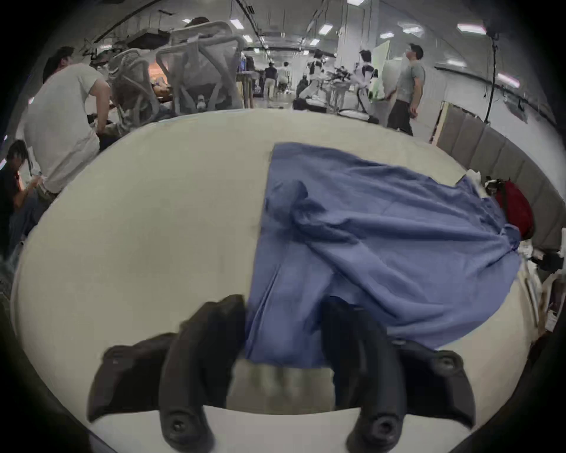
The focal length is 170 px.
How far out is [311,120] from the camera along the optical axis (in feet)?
1.750

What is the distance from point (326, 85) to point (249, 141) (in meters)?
3.692

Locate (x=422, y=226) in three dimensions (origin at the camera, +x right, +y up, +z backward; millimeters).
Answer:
(190, 0, -178)

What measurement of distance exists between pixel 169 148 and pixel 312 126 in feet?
1.347

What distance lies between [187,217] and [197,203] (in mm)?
24

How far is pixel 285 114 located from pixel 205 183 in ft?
1.846

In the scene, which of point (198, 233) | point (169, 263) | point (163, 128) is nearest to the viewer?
point (169, 263)

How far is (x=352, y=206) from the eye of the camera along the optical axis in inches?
8.34

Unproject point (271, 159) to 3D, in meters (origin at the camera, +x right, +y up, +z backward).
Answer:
(-0.018, 0.105, -0.249)

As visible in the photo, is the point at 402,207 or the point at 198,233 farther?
the point at 402,207

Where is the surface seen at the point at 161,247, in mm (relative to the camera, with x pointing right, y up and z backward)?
(-119, -20, -134)

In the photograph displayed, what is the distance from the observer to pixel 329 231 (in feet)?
0.561

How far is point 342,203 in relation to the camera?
215 millimetres

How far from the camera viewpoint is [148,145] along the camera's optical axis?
13.75 inches

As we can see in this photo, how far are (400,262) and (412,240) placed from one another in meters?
0.046

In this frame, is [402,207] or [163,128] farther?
[163,128]

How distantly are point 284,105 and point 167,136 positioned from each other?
4194 millimetres

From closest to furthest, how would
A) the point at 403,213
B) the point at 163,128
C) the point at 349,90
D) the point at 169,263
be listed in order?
the point at 169,263 < the point at 403,213 < the point at 163,128 < the point at 349,90

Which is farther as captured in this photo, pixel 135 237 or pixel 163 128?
pixel 163 128

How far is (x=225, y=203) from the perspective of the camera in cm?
18.0

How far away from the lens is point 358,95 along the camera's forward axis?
6.624 ft

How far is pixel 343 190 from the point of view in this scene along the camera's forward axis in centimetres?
22.9

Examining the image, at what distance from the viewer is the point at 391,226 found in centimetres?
18.0
